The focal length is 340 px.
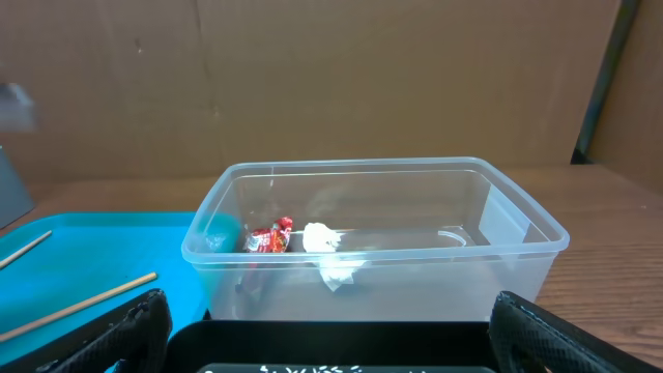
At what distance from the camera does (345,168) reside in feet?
1.370

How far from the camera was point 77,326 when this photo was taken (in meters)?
0.313

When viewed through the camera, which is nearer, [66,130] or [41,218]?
[41,218]

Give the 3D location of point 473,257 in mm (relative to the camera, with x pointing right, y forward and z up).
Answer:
(111, 256, -55)

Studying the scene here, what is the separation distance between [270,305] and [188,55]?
432 mm

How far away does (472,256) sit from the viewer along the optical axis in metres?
0.254

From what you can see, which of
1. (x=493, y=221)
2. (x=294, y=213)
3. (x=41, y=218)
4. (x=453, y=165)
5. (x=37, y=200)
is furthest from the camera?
(x=37, y=200)

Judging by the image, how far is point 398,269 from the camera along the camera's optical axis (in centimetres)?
26.1

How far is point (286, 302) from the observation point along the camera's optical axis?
0.919 feet

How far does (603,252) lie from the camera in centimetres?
39.5

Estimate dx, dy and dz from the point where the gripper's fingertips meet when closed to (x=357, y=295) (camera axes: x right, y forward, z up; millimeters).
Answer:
(24, 180, -56)

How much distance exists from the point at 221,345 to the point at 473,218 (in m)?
0.318

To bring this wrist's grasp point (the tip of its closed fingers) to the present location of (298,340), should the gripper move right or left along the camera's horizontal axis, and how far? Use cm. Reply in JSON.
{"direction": "left", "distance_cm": 2.3}

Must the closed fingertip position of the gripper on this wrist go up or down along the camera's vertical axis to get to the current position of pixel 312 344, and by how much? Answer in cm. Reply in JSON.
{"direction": "down", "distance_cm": 9.1}

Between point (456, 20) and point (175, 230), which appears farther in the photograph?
point (456, 20)

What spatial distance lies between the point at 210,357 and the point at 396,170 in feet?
0.921

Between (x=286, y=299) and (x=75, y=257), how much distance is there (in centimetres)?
30.7

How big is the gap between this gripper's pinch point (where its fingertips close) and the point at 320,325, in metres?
0.178

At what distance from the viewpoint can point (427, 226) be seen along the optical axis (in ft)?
1.467

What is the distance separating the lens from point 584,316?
1.022ft

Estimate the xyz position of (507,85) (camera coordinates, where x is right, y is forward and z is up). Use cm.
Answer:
(30.5, 57.1, 17.0)

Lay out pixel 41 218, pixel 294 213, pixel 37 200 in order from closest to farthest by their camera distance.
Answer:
1. pixel 294 213
2. pixel 41 218
3. pixel 37 200

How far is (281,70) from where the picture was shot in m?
0.548

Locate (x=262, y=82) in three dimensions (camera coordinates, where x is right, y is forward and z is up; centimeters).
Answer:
(-10.9, 55.5, 17.0)

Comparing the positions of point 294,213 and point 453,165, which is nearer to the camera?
point 453,165

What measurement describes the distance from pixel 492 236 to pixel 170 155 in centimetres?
53.9

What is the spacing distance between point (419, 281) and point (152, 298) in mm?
223
